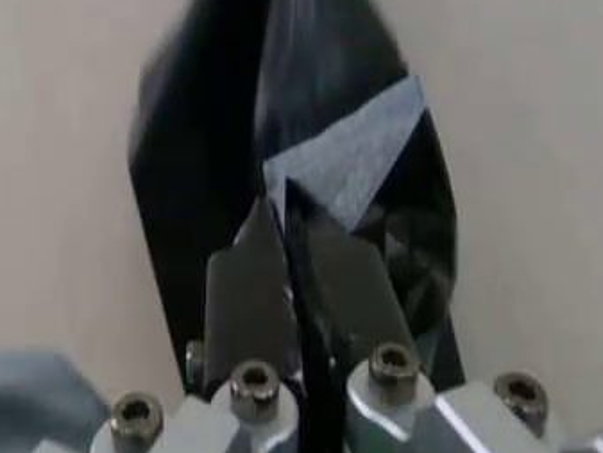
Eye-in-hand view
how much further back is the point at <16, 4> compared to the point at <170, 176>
3 in
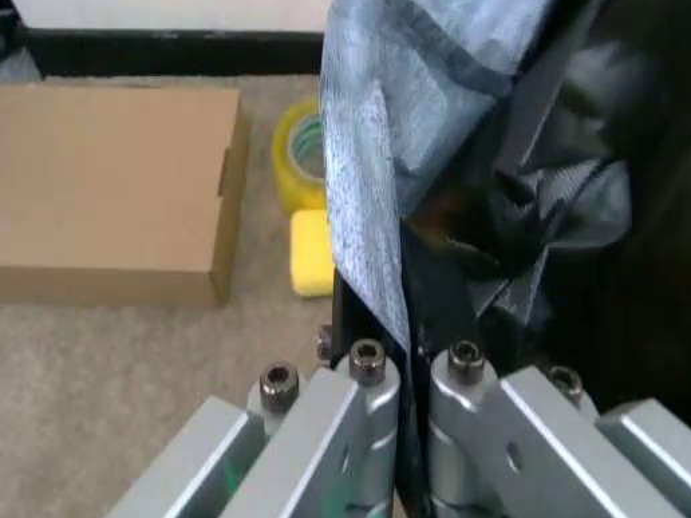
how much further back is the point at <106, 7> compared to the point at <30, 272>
5 in
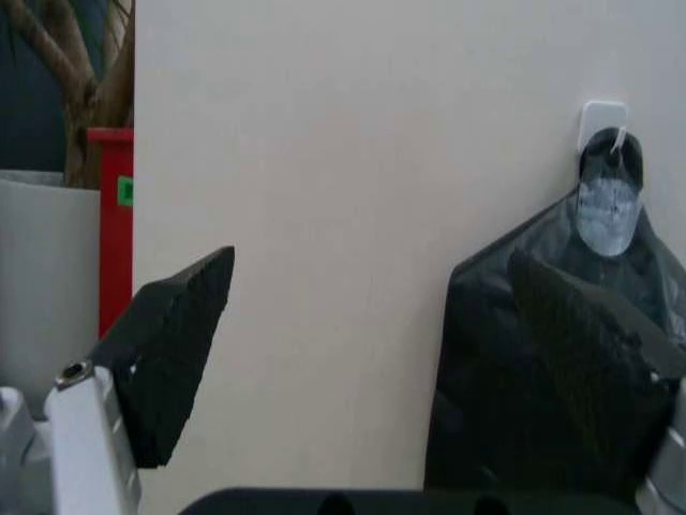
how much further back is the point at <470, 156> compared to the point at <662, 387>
15 in
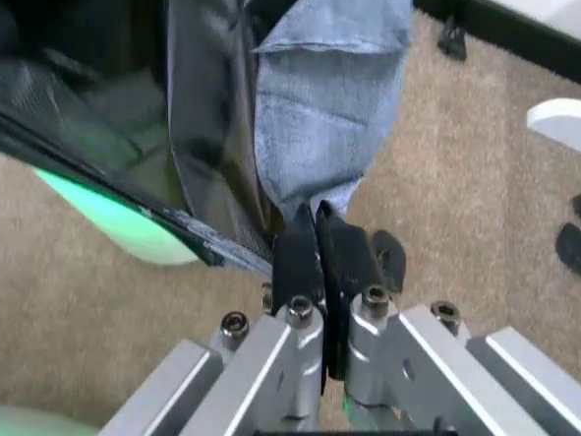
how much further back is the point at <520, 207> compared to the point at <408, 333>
16 in
